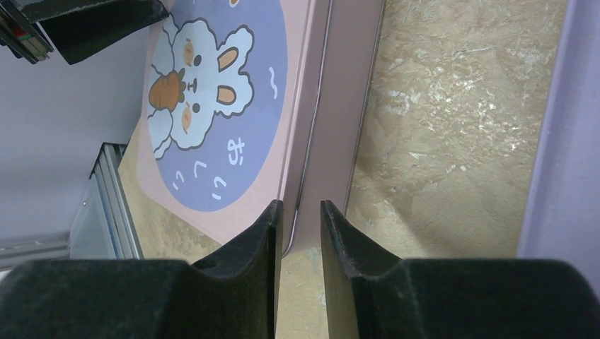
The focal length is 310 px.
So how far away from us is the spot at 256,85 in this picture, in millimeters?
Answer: around 163 millimeters
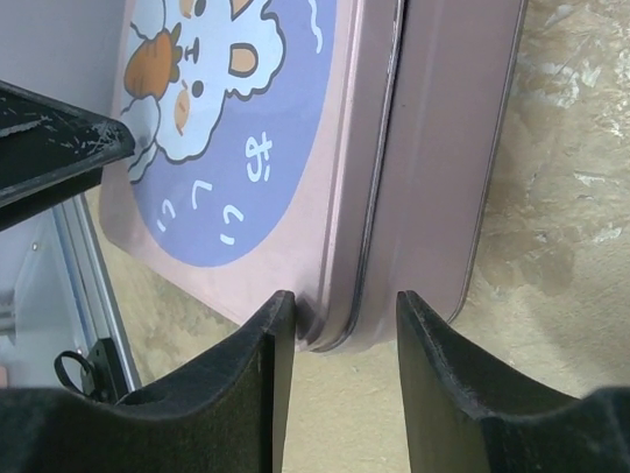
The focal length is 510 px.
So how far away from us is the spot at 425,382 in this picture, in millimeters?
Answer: around 90 millimeters
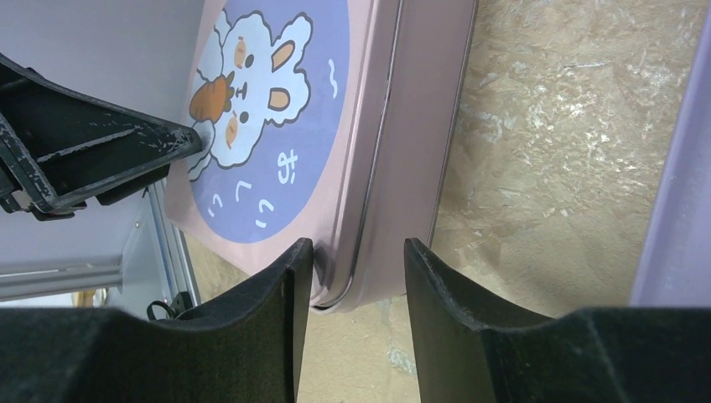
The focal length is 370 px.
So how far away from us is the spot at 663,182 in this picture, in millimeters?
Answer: around 118 millimeters
